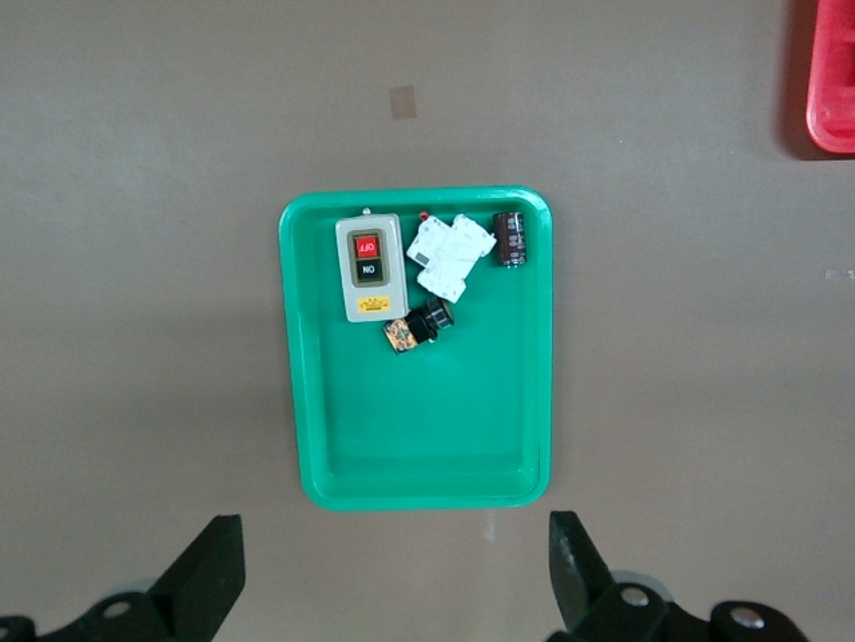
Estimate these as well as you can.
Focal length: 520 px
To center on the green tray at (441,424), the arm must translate right.
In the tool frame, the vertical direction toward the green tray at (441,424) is down.
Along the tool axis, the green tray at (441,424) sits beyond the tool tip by 39.4cm.
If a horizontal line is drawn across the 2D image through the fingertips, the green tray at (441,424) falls above it.
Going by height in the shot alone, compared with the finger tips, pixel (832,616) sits lower.
